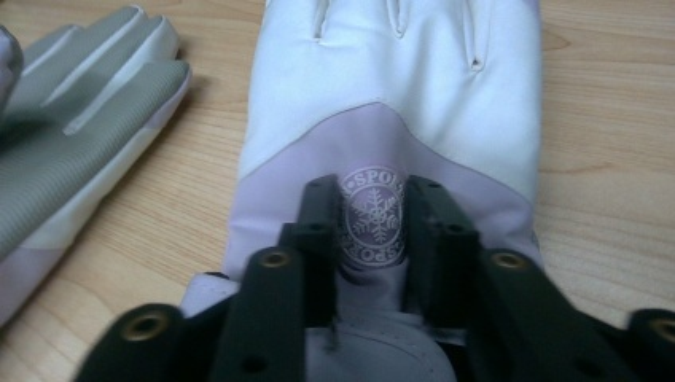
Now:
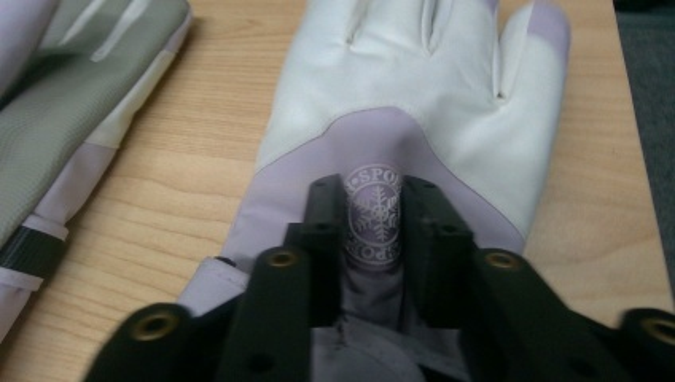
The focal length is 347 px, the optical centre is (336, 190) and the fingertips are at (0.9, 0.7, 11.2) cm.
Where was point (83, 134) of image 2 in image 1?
[20, 236]
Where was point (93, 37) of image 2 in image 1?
[76, 100]
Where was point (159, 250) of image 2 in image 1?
out of view
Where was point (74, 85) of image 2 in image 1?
[30, 167]
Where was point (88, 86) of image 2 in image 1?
[44, 170]
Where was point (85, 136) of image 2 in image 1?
[21, 238]
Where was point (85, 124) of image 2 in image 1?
[25, 224]
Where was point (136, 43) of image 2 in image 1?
[113, 118]
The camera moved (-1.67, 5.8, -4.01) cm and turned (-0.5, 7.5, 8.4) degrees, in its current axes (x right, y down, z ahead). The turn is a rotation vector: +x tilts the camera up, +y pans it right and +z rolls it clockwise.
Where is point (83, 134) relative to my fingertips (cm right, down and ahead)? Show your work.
In image 1: (20, 236)
Lens distortion: small
With the camera's turn undone = (20, 236) rotated by (0.5, -7.5, -8.4) degrees = (-62, 295)
Parallax in y = 295 − 134 = 161 px
Pixels from centre = 295 − 190 = 105 px
Depth = (focal length × move down − pixels from centre × move ahead) ÷ parallax = (347 × 5.8 − 105 × (-4.01)) ÷ 161 = (2012.6 − (-421.05)) ÷ 161 = 2433.65 ÷ 161 = 15.1 cm
Right of the camera = (x − centre x) × depth ÷ focal length = (83 − 336) × 15.1 ÷ 347 = -11.0 cm
Down from the camera = (y − centre y) × depth ÷ focal length = (134 − 190) × 15.1 ÷ 347 = -2.4 cm
From the fingertips = (right, down, depth) − fingertips = (-11.0, -2.4, 15.1) − (0.9, 0.7, 11.2) = (-11.9, -3.1, 3.9) cm
Would closing now pinch that exact spot? no
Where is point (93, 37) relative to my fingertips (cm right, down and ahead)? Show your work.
In image 1: (76, 100)
Lens distortion: small
With the camera's turn undone = (76, 100) rotated by (0.5, -7.5, -8.4) degrees = (-16, 133)
Parallax in x = -16 − 93 = -109 px
Pixels from centre = -16 − 336 = -352 px
Depth = (focal length × move right − pixels from centre × move ahead) ÷ parallax = (347 × (-1.67) − (-352) × (-4.01)) ÷ (-109) = (-579.49 − 1411.52) ÷ (-109) = -1991.01 ÷ (-109) = 18.3 cm
Right of the camera ≈ -13.0 cm
Down from the camera ≈ -8.2 cm
From the fingertips = (right, down, depth) − fingertips = (-13.0, -8.2, 18.3) − (0.9, 0.7, 11.2) = (-13.9, -8.9, 7.1) cm
Would closing now pinch that exact spot? no
